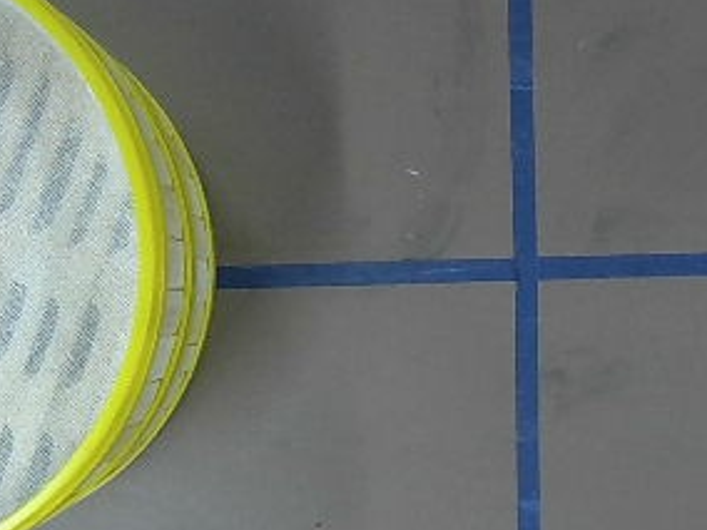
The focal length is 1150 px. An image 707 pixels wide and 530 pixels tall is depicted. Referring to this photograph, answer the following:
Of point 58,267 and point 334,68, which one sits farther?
point 334,68

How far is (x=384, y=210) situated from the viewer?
1.622ft

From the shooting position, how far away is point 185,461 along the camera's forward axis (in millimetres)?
497

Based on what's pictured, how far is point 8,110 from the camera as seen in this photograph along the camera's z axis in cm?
41.2

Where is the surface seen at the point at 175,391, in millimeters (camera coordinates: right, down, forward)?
(-70, 50, 454)

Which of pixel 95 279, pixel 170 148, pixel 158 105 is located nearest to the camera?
pixel 95 279

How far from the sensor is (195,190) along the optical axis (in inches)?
18.20

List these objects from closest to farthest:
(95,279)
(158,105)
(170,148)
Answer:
(95,279) → (170,148) → (158,105)

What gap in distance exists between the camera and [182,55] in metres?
0.496

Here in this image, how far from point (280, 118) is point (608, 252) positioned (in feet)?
0.497

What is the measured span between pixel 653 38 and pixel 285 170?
0.544 feet

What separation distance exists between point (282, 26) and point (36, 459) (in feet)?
0.678

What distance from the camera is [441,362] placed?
1.622ft

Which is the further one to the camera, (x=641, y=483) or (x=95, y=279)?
(x=641, y=483)

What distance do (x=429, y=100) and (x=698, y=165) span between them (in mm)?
118

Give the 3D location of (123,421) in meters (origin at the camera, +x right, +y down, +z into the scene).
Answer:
(-0.075, 0.051, 0.375)

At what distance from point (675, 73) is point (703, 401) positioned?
0.142 metres

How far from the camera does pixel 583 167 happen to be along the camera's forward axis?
1.617ft

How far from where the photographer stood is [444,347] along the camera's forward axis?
0.494 meters

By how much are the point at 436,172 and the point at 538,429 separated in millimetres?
119

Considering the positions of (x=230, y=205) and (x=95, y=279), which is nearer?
(x=95, y=279)

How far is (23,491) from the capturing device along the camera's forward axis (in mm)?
409

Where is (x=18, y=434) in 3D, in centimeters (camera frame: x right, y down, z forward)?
(-11.9, 6.0, 41.1)
